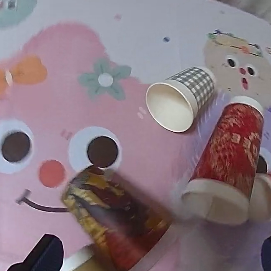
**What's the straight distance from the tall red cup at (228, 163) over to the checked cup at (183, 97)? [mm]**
106 mm

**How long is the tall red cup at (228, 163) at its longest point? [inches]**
7.5 in

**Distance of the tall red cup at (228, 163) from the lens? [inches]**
12.4 in

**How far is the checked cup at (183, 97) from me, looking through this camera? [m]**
0.337 m

